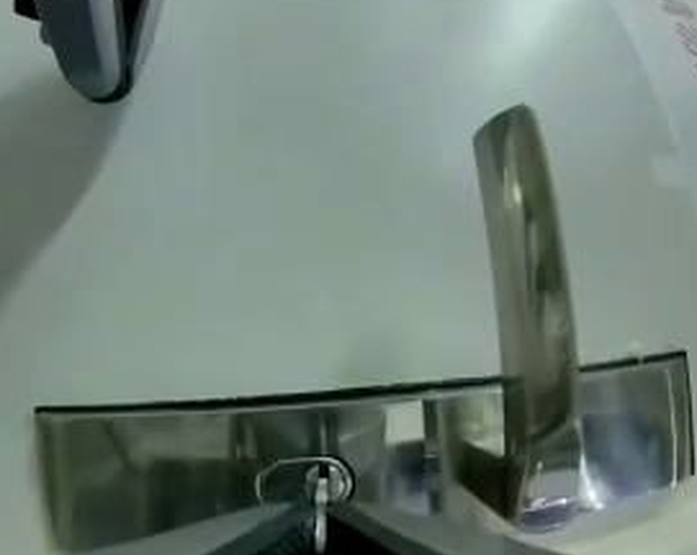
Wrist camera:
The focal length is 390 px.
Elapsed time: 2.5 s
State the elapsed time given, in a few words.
2.5 seconds
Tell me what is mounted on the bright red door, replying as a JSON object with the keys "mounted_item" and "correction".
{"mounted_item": "a metal plate with a handle", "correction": "The door is not bright red; it is a pale whitish grey."}
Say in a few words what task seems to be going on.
Using a key in a door lock
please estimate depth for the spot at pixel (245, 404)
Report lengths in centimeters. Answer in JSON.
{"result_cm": 16}
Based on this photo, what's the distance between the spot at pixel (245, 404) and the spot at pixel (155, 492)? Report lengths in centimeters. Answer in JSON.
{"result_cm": 6}
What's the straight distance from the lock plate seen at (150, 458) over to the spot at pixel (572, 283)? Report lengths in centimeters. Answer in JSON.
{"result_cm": 21}
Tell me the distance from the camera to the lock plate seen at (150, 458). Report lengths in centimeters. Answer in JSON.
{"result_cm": 14}
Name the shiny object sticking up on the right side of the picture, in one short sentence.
It is a metal door handle.
